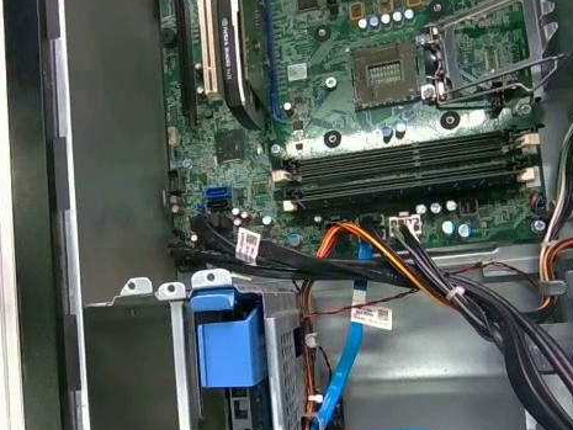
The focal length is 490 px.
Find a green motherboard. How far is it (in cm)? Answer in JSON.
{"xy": [339, 67], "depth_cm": 33.2}
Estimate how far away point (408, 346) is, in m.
0.330
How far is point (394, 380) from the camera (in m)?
0.332
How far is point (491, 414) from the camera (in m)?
0.314
